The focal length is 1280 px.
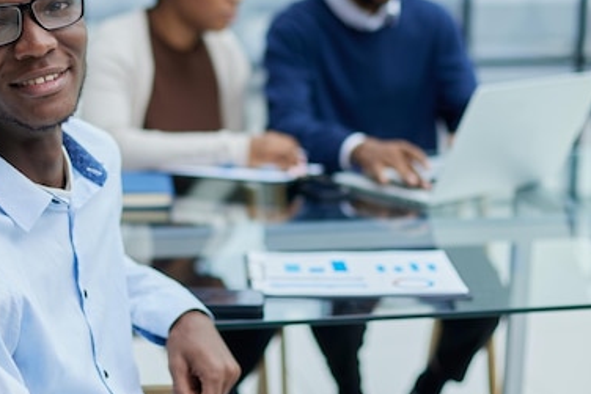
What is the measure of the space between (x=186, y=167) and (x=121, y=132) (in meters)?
0.15

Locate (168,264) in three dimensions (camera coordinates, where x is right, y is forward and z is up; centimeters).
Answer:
(-20, 199, -11)

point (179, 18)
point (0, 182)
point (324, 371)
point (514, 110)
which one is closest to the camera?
point (0, 182)

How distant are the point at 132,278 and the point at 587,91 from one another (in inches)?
40.4

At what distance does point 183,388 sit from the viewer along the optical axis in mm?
1628

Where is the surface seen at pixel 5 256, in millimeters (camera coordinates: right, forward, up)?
(-320, 1402, -66)

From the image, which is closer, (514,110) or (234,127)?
(514,110)

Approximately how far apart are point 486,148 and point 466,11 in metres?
2.26

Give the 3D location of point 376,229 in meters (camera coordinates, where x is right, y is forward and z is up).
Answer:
(0.14, 2.22, -0.06)

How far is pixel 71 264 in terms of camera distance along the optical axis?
1514mm

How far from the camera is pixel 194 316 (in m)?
1.70

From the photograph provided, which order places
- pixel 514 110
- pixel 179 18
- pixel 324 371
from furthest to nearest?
pixel 324 371, pixel 179 18, pixel 514 110

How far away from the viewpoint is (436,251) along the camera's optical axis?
208 cm

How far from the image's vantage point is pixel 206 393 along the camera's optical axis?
1632mm

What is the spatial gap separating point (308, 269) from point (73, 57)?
61 cm

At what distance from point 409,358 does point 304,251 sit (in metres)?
1.47

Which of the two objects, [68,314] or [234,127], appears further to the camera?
[234,127]

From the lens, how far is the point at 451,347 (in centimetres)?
275

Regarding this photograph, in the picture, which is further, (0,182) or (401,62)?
(401,62)

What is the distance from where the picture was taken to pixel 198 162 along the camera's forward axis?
8.58 ft

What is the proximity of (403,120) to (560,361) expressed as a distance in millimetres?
887

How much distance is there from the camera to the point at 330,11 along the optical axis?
116 inches

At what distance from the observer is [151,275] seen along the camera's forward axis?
70.2 inches
